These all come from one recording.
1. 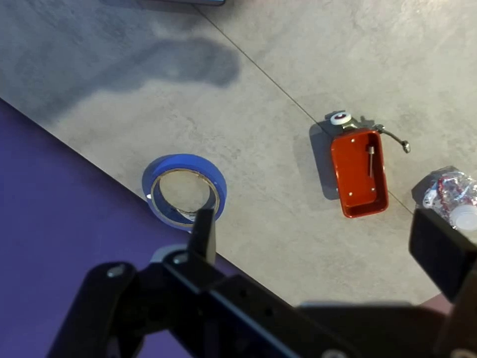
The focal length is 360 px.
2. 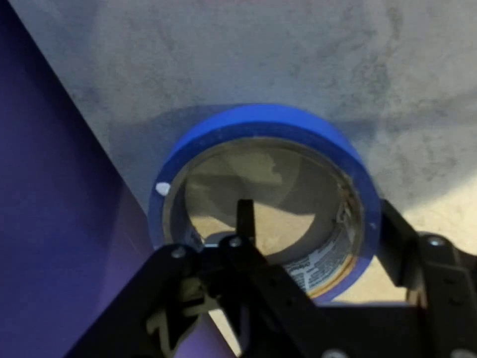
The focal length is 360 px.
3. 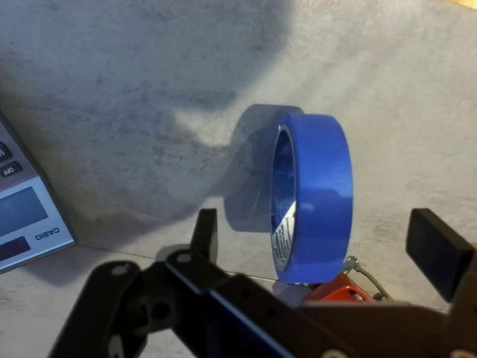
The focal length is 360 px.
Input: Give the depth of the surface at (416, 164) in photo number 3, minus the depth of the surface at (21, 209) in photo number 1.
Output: -189 mm.
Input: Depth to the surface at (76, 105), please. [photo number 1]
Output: Around 414 mm.
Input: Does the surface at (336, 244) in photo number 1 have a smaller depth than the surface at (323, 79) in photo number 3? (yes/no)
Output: No.
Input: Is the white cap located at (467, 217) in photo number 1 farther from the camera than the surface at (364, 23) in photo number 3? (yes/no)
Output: Yes.
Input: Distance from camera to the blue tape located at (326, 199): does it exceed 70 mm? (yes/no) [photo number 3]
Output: Yes.
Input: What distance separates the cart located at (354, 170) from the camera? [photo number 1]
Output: Around 396 mm.
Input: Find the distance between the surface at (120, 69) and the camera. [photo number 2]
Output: Around 146 mm.
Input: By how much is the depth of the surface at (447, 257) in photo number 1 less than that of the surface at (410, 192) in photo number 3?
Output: 132 mm.
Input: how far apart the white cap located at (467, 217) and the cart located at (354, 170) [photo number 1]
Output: Around 124 mm.
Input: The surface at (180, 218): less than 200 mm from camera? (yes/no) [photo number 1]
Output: No.
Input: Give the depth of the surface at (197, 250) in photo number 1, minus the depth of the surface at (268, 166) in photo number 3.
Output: -127 mm.
